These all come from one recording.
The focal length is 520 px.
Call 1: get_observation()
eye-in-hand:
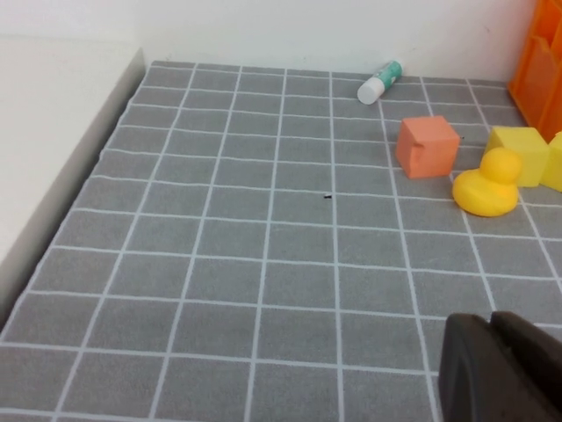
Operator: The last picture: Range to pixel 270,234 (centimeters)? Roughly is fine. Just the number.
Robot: 38
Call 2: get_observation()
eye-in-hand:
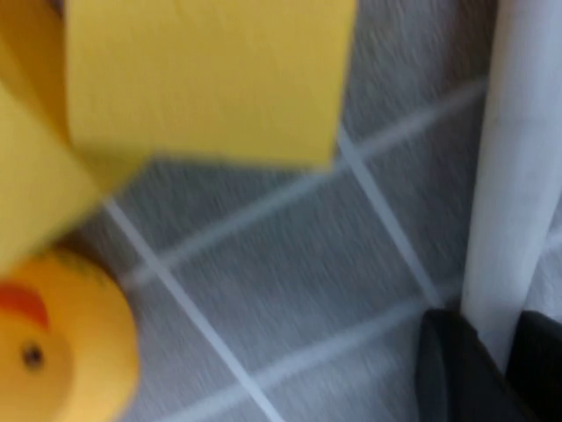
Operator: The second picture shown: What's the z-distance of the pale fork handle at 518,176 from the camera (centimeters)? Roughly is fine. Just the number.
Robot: 9
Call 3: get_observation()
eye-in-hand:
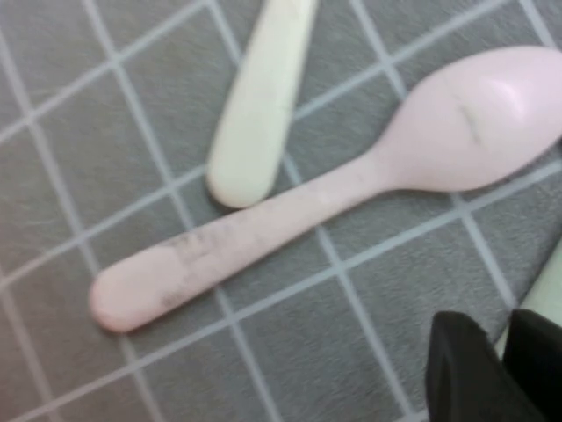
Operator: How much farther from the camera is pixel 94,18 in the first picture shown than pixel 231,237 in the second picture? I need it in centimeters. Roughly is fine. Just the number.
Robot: 47
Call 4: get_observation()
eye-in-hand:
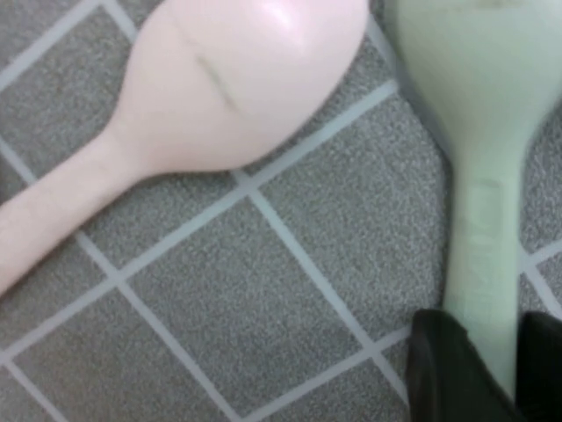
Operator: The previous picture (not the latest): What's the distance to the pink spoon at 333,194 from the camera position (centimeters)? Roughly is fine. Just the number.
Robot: 16
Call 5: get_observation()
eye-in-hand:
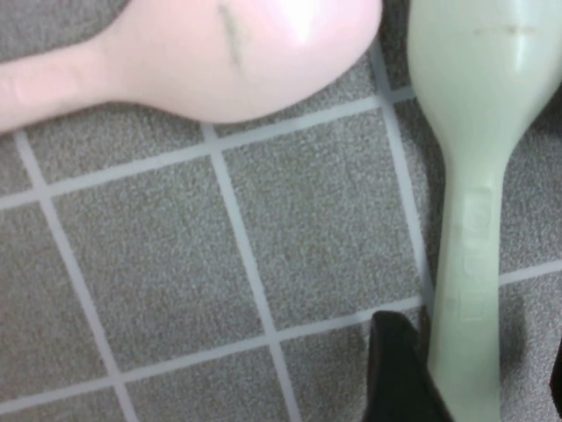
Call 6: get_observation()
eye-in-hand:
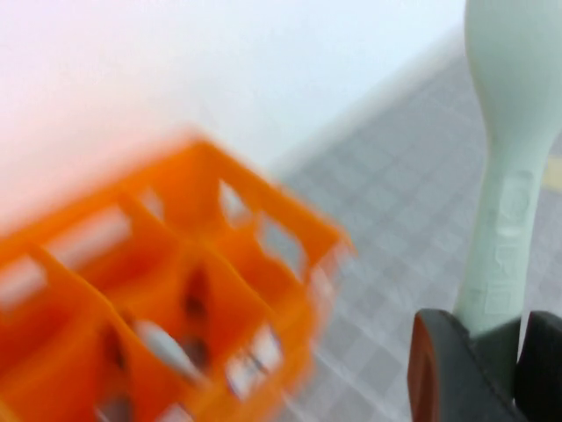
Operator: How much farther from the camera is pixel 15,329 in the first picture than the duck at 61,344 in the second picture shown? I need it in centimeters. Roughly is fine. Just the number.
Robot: 22
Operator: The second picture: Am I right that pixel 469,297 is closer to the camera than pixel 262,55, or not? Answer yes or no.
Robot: No.
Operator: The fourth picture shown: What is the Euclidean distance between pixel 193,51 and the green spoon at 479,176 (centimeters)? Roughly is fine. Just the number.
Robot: 6
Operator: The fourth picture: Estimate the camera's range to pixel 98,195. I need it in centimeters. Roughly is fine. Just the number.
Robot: 11
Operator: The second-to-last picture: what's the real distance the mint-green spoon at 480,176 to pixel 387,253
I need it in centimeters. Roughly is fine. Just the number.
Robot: 3
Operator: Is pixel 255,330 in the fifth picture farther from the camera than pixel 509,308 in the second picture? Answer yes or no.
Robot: Yes.
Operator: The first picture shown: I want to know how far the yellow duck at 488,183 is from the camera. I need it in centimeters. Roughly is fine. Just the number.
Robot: 39
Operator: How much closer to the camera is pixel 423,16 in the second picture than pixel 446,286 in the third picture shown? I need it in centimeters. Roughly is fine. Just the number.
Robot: 6
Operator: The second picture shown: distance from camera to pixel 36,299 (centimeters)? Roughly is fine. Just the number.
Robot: 9
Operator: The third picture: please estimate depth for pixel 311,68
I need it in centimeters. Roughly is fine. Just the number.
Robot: 16
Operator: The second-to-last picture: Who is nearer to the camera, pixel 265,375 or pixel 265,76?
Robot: pixel 265,76
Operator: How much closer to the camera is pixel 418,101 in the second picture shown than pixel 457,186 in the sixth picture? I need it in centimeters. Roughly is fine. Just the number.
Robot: 51
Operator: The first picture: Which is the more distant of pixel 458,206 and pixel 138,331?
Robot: pixel 458,206
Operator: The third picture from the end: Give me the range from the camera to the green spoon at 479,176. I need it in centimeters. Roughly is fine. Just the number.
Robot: 11
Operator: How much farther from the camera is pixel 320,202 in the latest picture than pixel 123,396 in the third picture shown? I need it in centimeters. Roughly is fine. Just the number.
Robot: 37
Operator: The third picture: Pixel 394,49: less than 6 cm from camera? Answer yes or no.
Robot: No.
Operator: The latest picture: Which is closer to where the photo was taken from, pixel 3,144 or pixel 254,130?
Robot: pixel 3,144
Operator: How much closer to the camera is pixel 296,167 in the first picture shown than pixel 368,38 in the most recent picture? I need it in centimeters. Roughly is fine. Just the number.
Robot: 9
